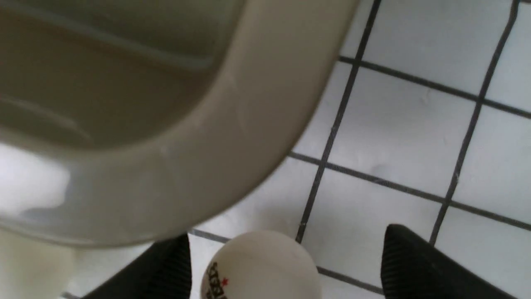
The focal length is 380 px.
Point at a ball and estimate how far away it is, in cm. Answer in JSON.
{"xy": [262, 268], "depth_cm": 11.3}
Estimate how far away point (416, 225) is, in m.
0.144
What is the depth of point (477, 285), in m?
0.079
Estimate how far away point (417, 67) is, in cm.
14.0
